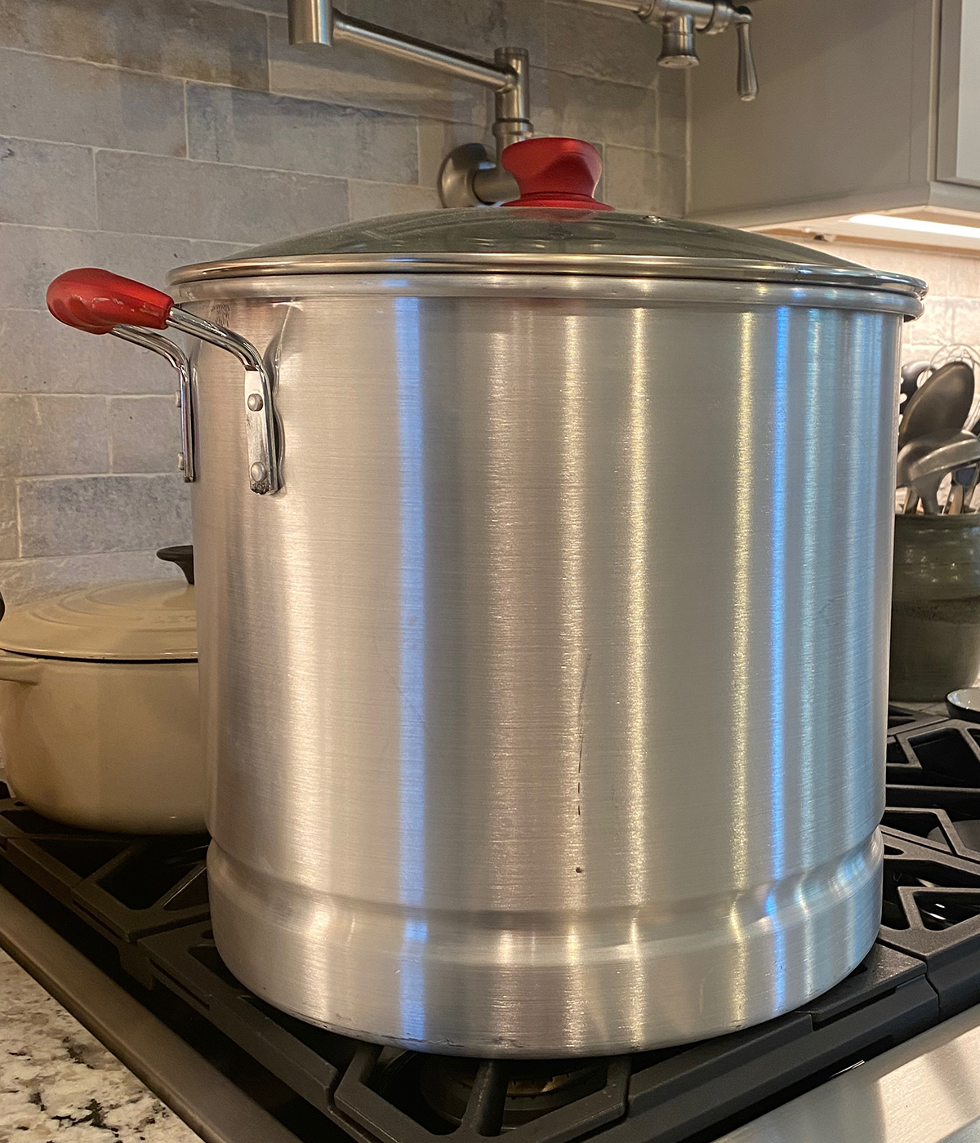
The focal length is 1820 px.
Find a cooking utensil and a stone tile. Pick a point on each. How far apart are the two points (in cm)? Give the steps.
Cooking utensil: pixel (539, 620), depth ≈ 80.1 cm
Stone tile: pixel (211, 199), depth ≈ 148.6 cm
Offset in the image plane ≈ 40.9 cm
Depth offset = 148.6 - 80.1 = 68.5 cm
Total distance = sqrt(offset in the image plane^2 + depth offset^2) = sqrt(40.9^2 + 68.5^2) = 79.8 cm
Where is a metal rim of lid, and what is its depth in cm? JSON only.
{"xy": [562, 269], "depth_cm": 77.4}
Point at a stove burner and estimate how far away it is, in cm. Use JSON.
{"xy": [522, 1086], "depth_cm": 86.2}
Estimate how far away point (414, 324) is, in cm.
79.1
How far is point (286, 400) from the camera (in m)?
0.823
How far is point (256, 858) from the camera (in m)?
0.880
